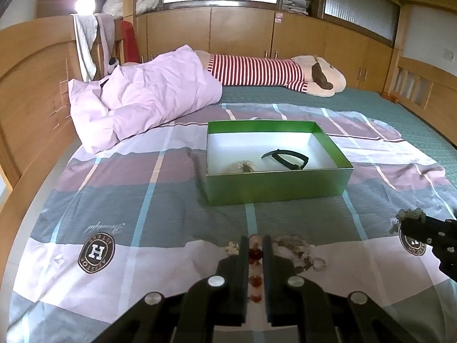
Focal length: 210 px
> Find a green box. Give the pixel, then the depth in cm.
(277, 186), 35.3 centimeters
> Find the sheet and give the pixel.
(121, 211)
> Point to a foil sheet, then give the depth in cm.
I don't see any foil sheet in this image.
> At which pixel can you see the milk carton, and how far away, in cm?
I don't see any milk carton in this image.
